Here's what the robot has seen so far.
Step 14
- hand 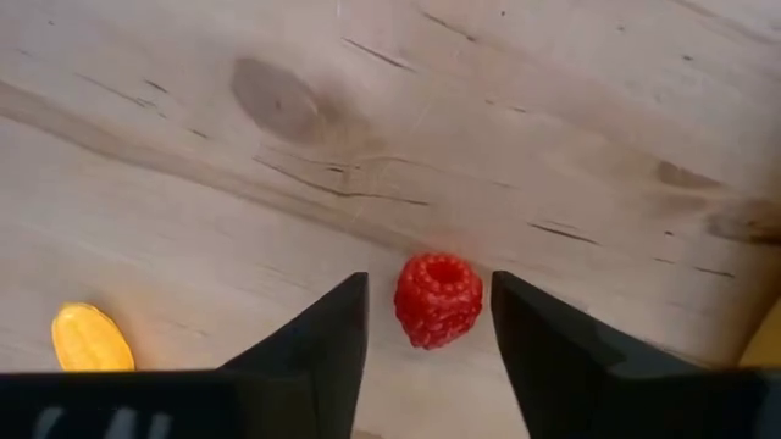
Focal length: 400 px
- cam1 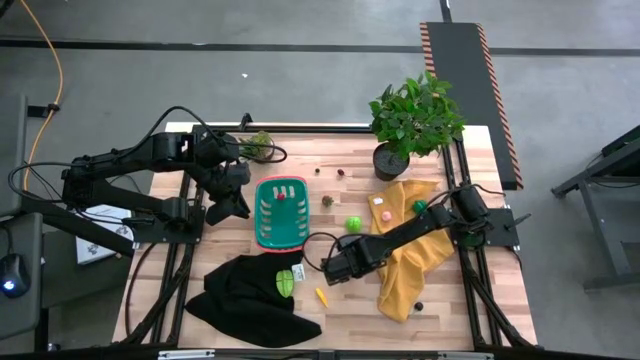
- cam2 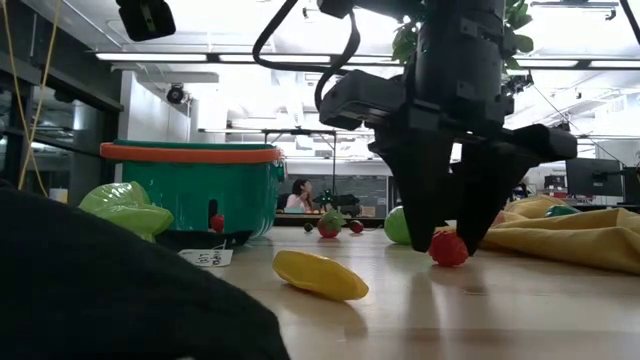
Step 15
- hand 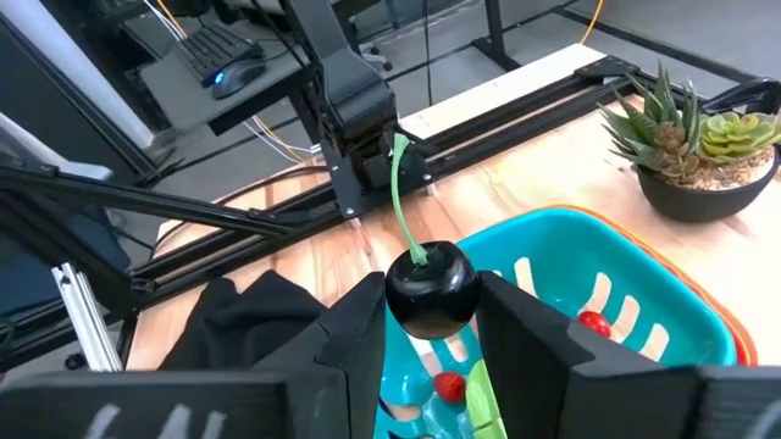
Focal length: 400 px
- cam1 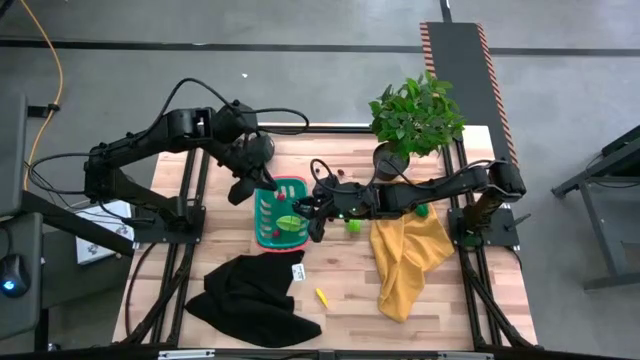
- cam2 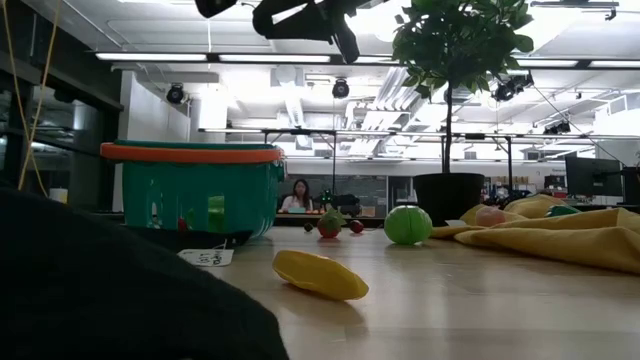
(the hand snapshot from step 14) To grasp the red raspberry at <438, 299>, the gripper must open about 24 mm.
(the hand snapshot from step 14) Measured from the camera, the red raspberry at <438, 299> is 102 mm away.
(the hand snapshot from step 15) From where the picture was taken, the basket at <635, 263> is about 273 mm away.
